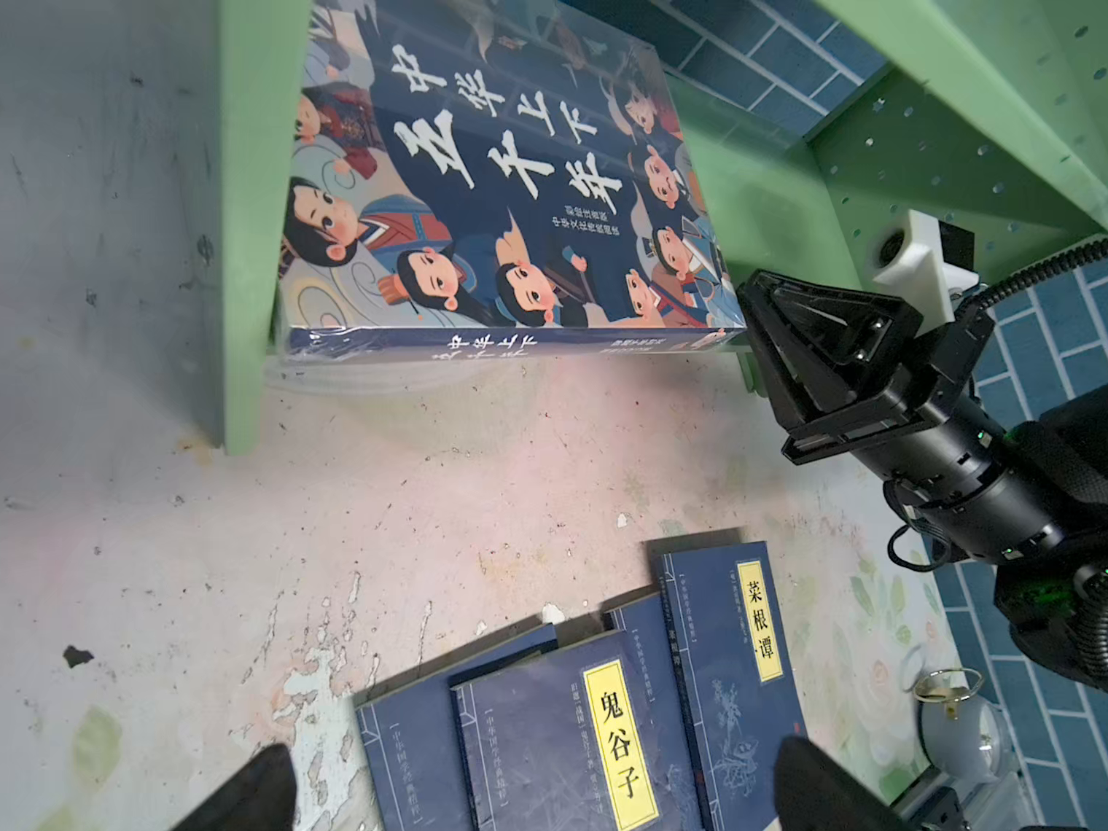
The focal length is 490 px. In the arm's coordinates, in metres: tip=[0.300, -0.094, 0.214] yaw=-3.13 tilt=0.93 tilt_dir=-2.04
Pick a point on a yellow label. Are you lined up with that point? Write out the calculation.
Yellow label: at (612, 718)
Going straight down, the gripper lands at: (322, 697)
Gap right in the image ≈ 0.176 m
Gap up in the image ≈ -0.019 m
Image right, in the arm's axes = (cos(yaw), sin(yaw)) = (cos(-3.13), sin(-3.13)) = (-1.000, -0.012)
Image up, in the arm's axes = (-sin(yaw), cos(yaw)) = (0.012, -1.000)
Move = gap right · image right + gap up · image up = 0.176 · (-1.000, -0.012) + (-0.019) · (0.012, -1.000) = (-0.176, 0.017) m
New position = tip + move = (0.300, -0.094) + (-0.176, 0.017) = (0.124, -0.077) m
Distance to move = √((-0.176)² + 0.017²) = 0.177 m
Lined up (within 0.02 m)? 0.177 ≥ 0.02, so no
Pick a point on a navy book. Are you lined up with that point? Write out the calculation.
Navy book: at (563, 767)
Going straight down, the gripper lands at: (322, 697)
Gap right in the image ≈ 0.140 m
Gap up in the image ≈ -0.043 m
Image right, in the arm's axes = (cos(yaw), sin(yaw)) = (cos(-3.13), sin(-3.13)) = (-1.000, -0.012)
Image up, in the arm's axes = (-sin(yaw), cos(yaw)) = (0.012, -1.000)
Move = gap right · image right + gap up · image up = 0.140 · (-1.000, -0.012) + (-0.043) · (0.012, -1.000) = (-0.141, 0.041) m
New position = tip + move = (0.300, -0.094) + (-0.141, 0.041) = (0.159, -0.053) m
Distance to move = √((-0.141)² + 0.041²) = 0.147 m
Lined up (within 0.02 m)? 0.147 ≥ 0.02, so no
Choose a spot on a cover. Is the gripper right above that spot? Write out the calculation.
Cover: at (738, 700)
Going straight down, the gripper lands at: (322, 697)
Gap right in the image ≈ 0.308 m
Gap up in the image ≈ -0.016 m
Image right, in the arm's axes = (cos(yaw), sin(yaw)) = (cos(-3.13), sin(-3.13)) = (-1.000, -0.012)
Image up, in the arm's axes = (-sin(yaw), cos(yaw)) = (0.012, -1.000)
Move = gap right · image right + gap up · image up = 0.308 · (-1.000, -0.012) + (-0.016) · (0.012, -1.000) = (-0.308, 0.012) m
New position = tip + move = (0.300, -0.094) + (-0.308, 0.012) = (-0.008, -0.082) m
Distance to move = √((-0.308)² + 0.012²) = 0.308 m
Lined up (within 0.02 m)? 0.308 ≥ 0.02, so no
